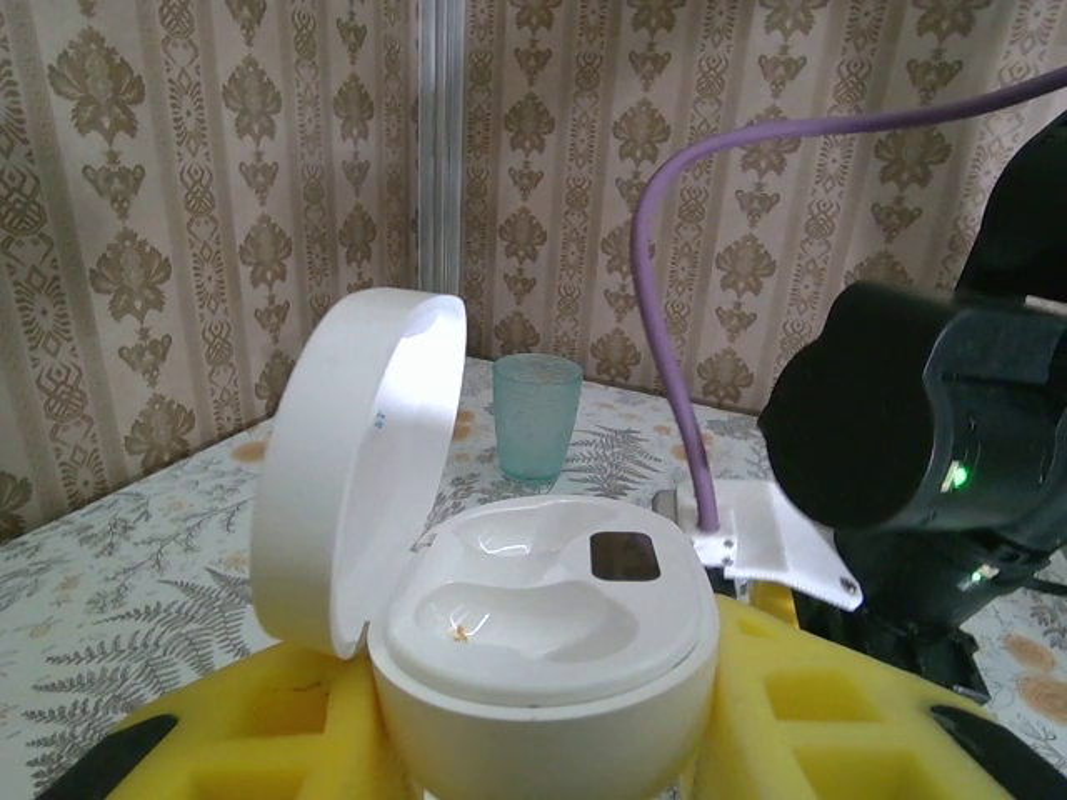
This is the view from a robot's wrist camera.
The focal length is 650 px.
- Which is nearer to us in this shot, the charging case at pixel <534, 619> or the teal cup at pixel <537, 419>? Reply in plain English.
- Of the charging case at pixel <534, 619> and the teal cup at pixel <537, 419>, the lower depth value goes to the charging case.
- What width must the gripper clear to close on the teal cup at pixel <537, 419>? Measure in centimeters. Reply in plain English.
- Measured across, the teal cup at pixel <537, 419> comes to 6.7cm.
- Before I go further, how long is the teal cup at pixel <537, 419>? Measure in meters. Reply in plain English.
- Measured along its longest side, the teal cup at pixel <537, 419> is about 0.114m.
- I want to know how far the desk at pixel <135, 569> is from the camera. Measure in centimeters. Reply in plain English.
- The desk at pixel <135, 569> sits 42.5cm from the camera.
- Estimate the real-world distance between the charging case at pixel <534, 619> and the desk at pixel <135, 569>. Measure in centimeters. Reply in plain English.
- Taking depth into account, the charging case at pixel <534, 619> and the desk at pixel <135, 569> are 45.5cm apart.
